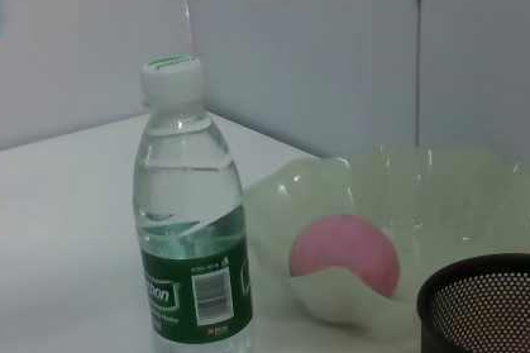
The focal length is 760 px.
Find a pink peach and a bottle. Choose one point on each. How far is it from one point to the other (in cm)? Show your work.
Pink peach: pixel (345, 256), depth ≈ 45.4 cm
Bottle: pixel (191, 241), depth ≈ 39.9 cm
Difference across the image ≈ 9.0 cm
Depth difference = 45.4 − 39.9 = 5.5 cm
Straight-line distance = √(difference across the image² + depth difference²) = √(9.0² + 5.5²) = 10.5 cm
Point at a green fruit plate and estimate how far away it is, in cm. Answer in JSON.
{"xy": [438, 209], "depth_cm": 56.1}
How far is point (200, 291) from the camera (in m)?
0.41
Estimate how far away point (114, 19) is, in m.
0.87
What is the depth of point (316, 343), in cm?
46.5
